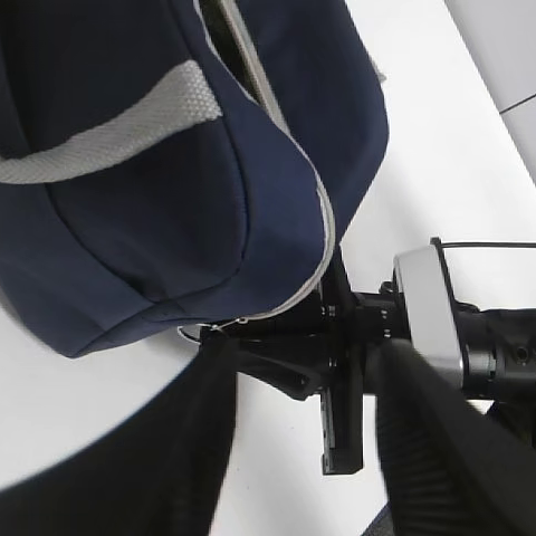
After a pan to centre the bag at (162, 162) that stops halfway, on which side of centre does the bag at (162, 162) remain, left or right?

left

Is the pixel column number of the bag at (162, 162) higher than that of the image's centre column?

no

